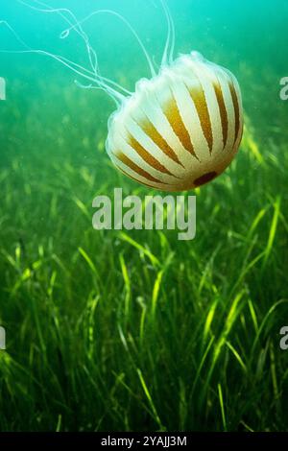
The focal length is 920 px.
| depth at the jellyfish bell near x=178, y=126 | 94.1 centimetres |
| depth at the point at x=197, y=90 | 93.9 centimetres |
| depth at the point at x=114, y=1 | 113.7 centimetres |
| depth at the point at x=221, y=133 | 93.8 centimetres |
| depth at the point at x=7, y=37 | 116.2 centimetres |
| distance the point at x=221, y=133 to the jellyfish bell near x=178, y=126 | 4.5 centimetres |
